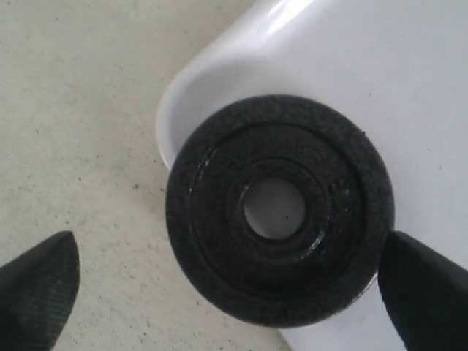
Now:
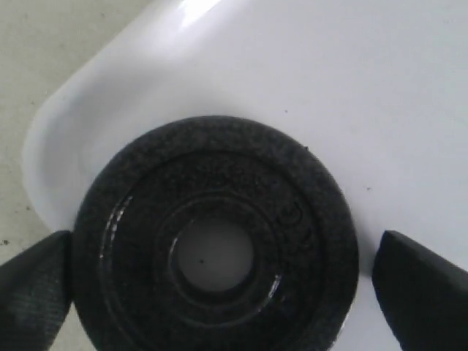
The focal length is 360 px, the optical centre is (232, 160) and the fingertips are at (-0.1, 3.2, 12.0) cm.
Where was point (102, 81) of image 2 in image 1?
[213, 65]
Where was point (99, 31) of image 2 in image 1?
[216, 21]
